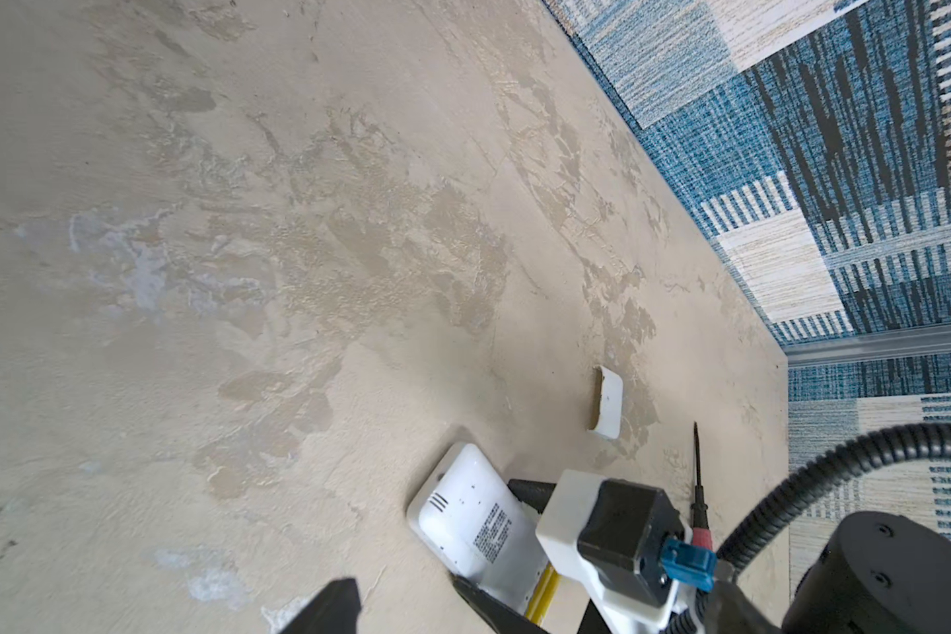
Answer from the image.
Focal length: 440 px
In image terms, the vertical direction the small white cover at <607, 401> must move to reach the yellow battery is down.
To line up with the gripper, the small white cover at <607, 401> should be shifted sideways, as seen in the image, to the left.
